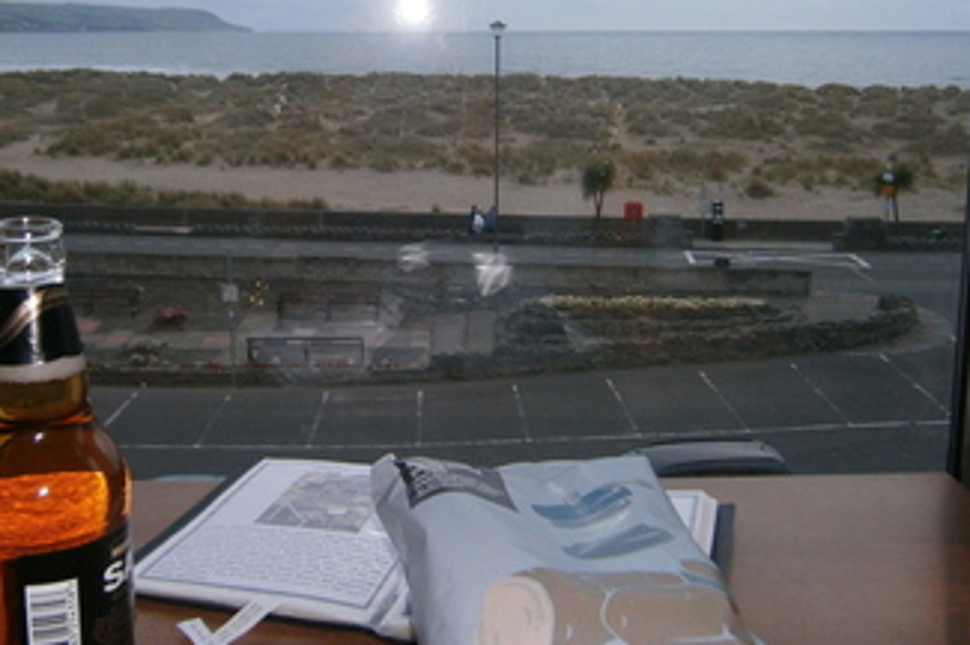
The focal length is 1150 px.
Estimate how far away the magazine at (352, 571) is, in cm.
69.3
